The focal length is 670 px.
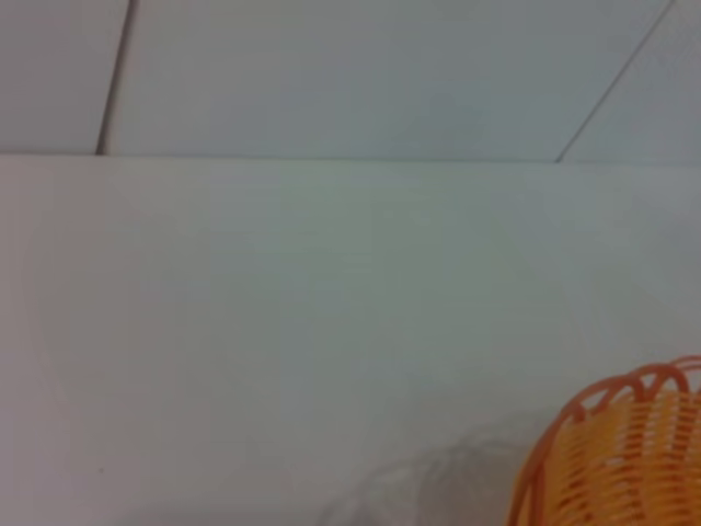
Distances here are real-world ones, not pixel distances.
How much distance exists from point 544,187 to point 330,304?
27.0cm

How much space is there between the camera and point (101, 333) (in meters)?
0.26

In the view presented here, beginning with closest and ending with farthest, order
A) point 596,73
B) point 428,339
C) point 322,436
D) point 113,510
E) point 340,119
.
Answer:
point 113,510
point 322,436
point 428,339
point 340,119
point 596,73

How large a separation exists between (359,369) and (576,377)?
130 millimetres

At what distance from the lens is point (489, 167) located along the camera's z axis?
51.0 centimetres

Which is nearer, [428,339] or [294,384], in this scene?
[294,384]

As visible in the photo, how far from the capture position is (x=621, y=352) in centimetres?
39.0

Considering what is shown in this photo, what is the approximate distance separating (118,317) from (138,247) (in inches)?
1.75

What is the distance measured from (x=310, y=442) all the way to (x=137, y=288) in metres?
0.10

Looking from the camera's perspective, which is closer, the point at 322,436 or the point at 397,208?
the point at 322,436

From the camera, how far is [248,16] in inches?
12.44

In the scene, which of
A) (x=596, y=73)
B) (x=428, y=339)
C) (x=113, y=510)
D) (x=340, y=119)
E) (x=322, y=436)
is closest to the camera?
(x=113, y=510)

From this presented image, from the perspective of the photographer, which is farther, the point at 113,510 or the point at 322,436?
the point at 322,436

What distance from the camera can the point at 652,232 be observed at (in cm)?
53.9

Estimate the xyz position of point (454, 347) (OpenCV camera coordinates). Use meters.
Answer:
(0.055, 0.041, 0.334)

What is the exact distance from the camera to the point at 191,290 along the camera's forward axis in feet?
0.96

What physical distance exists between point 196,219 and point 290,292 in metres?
0.06

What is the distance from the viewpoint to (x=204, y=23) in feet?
1.01

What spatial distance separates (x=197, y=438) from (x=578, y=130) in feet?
1.39

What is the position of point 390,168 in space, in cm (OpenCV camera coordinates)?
(3.2, -6.6, 44.6)

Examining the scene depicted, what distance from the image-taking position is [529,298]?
39.5cm

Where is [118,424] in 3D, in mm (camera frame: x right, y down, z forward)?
(-77, 55, 232)

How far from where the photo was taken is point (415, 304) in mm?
348
